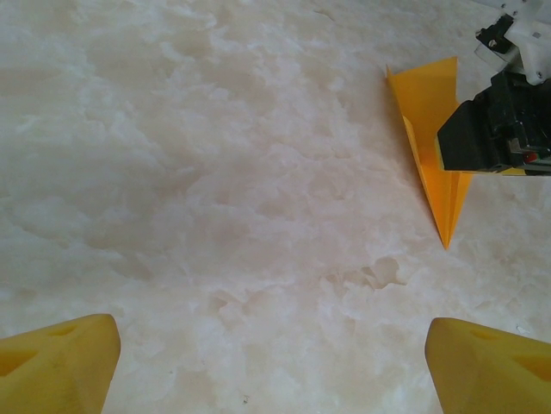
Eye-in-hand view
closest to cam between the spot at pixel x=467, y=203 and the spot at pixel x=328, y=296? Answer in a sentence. In this photo, of the spot at pixel x=467, y=203 and the spot at pixel x=328, y=296, the one closer to the camera is the spot at pixel x=328, y=296.
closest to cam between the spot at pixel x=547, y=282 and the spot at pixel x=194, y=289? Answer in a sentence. In this photo, of the spot at pixel x=547, y=282 and the spot at pixel x=194, y=289, the one closer to the camera is the spot at pixel x=194, y=289.
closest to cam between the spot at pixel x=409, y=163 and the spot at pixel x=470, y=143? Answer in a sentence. In this photo, of the spot at pixel x=409, y=163 and the spot at pixel x=470, y=143, the one closer to the camera is the spot at pixel x=470, y=143.
